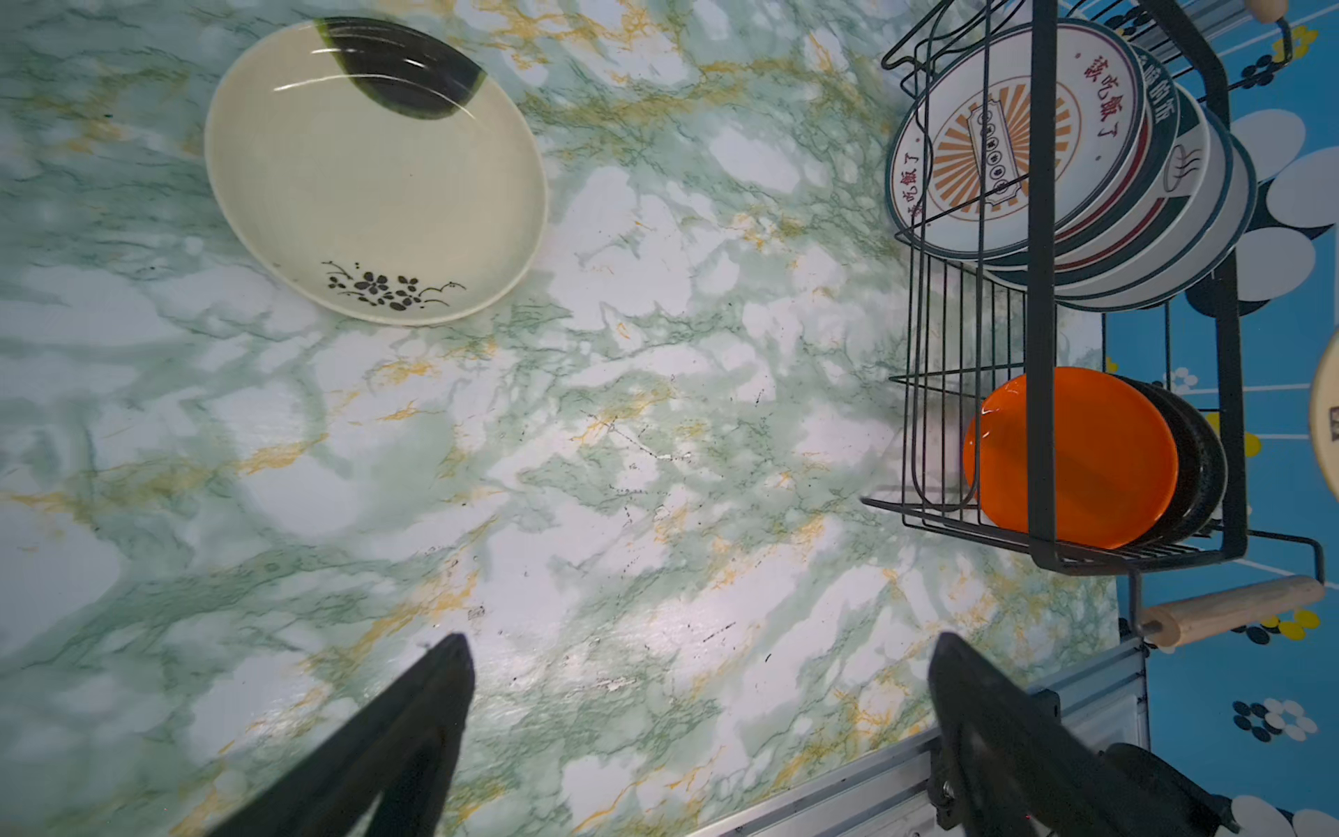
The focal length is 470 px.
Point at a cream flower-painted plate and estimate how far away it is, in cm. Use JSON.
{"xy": [374, 155], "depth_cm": 25.8}
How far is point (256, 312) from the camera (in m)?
0.233
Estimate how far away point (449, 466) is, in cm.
26.9
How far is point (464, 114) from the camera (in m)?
0.277
